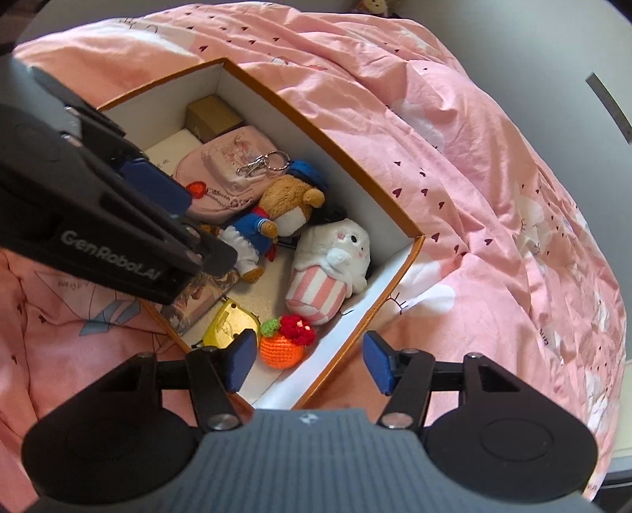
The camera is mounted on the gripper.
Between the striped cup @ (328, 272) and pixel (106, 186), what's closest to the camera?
It looks like pixel (106, 186) is nearer.
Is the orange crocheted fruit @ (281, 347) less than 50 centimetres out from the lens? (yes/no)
yes
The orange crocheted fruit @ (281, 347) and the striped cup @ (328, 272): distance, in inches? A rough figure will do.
My estimate is 3 inches.
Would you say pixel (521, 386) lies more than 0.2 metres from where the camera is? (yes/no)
no
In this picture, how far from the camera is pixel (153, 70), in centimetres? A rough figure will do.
It's about 27 centimetres away.
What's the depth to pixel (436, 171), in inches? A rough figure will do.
Roughly 18 inches from the viewpoint.
